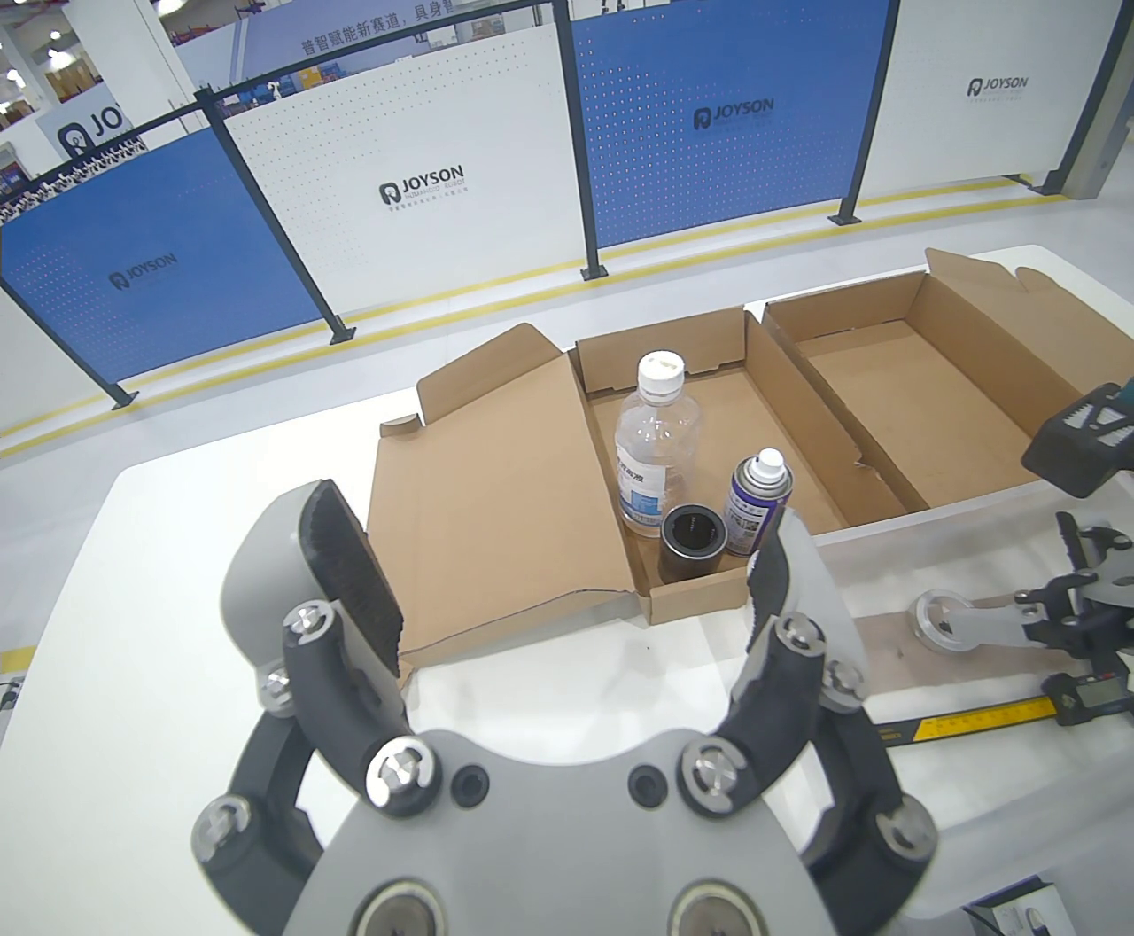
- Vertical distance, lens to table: 37 cm
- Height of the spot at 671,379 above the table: 18 cm
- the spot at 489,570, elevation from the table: 3 cm
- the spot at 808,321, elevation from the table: 3 cm
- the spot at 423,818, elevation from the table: 30 cm
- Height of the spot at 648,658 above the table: 0 cm
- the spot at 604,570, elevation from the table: 6 cm
